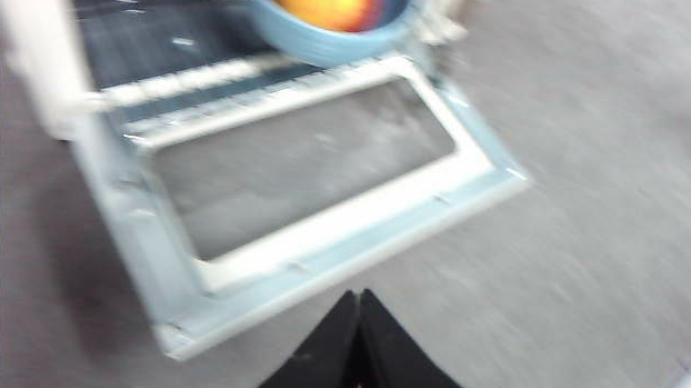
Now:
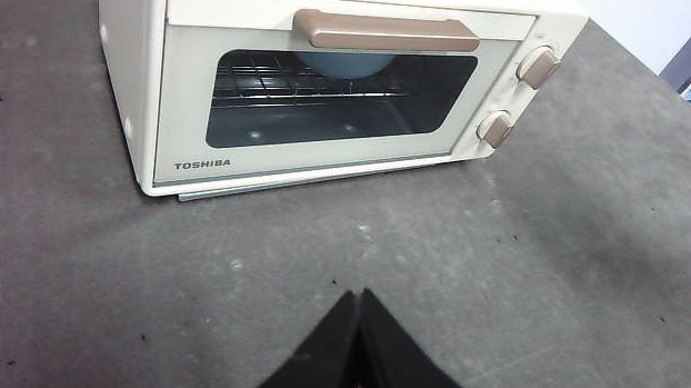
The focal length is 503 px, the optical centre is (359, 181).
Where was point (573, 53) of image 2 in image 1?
out of view
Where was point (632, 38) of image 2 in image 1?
out of view
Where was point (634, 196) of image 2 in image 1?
[620, 59]
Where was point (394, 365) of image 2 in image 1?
on the gripper
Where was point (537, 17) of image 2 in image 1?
out of view
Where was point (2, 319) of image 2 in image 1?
out of view
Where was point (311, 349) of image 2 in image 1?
on the gripper
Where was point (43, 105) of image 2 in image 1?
out of view
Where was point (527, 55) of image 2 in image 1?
out of view
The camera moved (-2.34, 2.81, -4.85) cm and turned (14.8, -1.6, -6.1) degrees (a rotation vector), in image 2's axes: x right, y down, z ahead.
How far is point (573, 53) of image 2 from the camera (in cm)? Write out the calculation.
Match in image 1: out of view, so can't triangulate
Depth by eye ≈ 93.7 cm
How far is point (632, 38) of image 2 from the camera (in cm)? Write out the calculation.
Match in image 1: out of view, so can't triangulate
Depth by eye ≈ 136.3 cm
